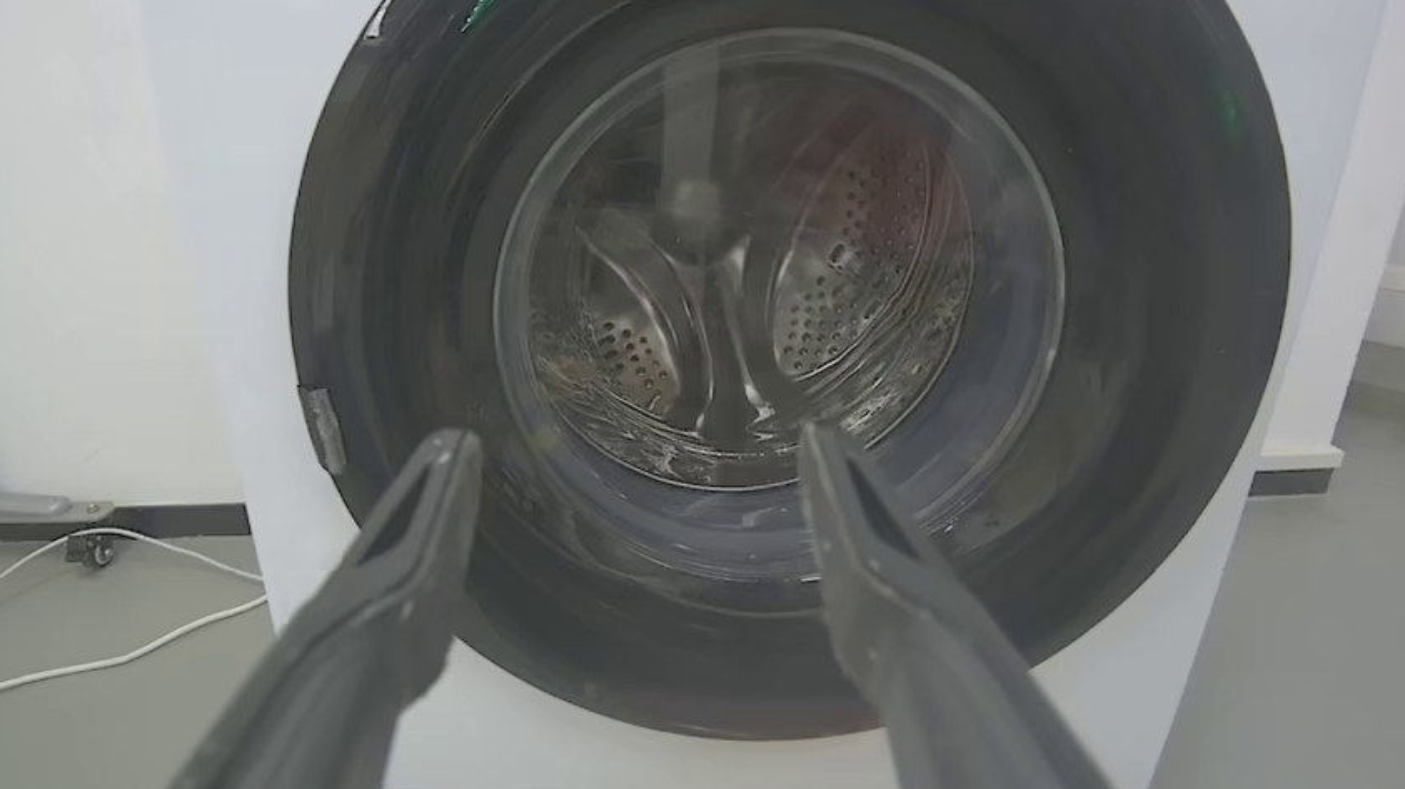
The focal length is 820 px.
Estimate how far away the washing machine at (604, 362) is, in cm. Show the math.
Real size ≈ 55.0 cm
Opposite edges: (216, 362), (1282, 362)
Size in the image = 1282 - 216 = 1066 px
Distance from the camera = focal length * real size / size in the image = 820 * 55.0 / 1066 = 42.3 cm
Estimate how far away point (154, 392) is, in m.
1.061
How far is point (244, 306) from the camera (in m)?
0.426
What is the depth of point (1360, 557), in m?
1.036
